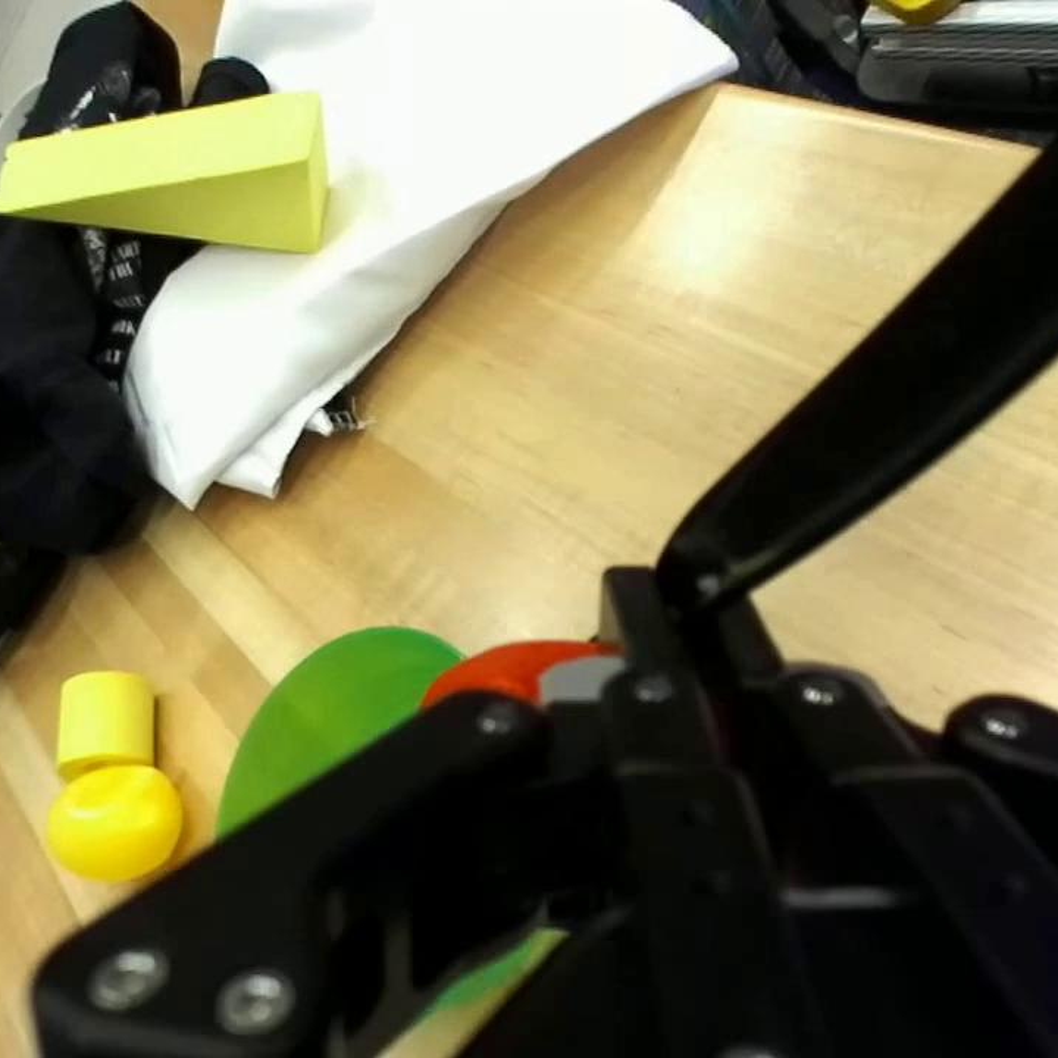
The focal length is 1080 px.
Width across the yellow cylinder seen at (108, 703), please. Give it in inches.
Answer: 1.4
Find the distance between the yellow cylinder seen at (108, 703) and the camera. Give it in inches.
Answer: 17.4
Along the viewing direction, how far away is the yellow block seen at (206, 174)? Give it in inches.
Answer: 17.6
